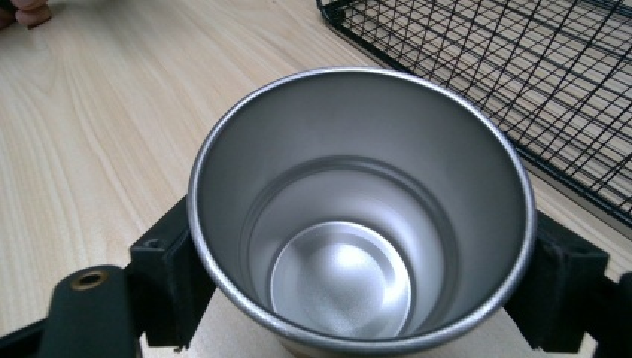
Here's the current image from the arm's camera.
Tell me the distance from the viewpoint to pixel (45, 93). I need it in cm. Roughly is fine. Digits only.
23
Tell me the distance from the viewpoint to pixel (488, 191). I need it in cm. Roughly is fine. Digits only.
7
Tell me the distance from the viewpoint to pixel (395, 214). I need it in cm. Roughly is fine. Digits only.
12
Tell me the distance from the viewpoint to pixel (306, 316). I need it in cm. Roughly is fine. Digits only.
11
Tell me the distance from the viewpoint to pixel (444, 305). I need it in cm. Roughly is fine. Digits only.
8
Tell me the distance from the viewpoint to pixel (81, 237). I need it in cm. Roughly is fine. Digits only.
16
